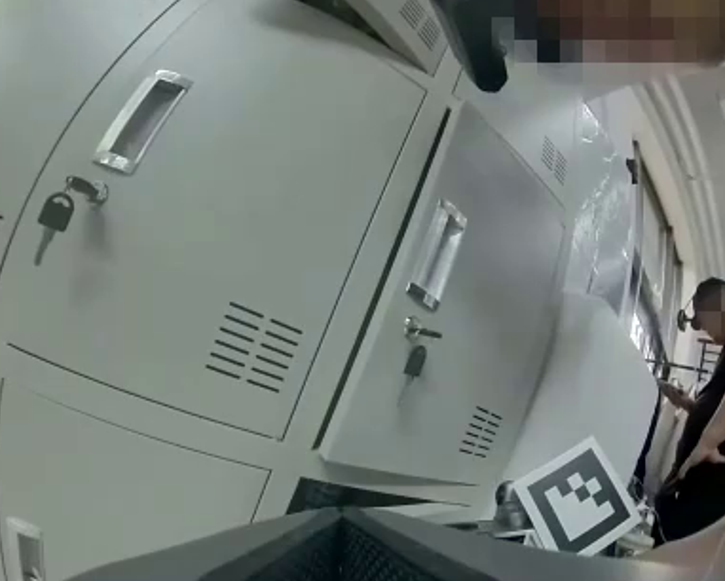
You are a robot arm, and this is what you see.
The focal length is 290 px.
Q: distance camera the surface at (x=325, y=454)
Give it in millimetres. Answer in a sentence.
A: From the viewpoint of this photo, the surface at (x=325, y=454) is 226 mm away.
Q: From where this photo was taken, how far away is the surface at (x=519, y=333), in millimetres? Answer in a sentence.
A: The z-distance from the camera to the surface at (x=519, y=333) is 360 mm.
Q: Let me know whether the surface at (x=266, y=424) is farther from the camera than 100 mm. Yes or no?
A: Yes.
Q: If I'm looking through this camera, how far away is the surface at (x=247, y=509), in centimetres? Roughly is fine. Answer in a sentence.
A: Relative to the camera, the surface at (x=247, y=509) sits at a depth of 20 cm.
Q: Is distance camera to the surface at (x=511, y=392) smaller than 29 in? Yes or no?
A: Yes.
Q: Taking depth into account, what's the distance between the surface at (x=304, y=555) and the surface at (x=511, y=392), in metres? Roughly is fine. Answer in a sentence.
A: Measured in 3D, the distance from the surface at (x=304, y=555) to the surface at (x=511, y=392) is 0.37 m.
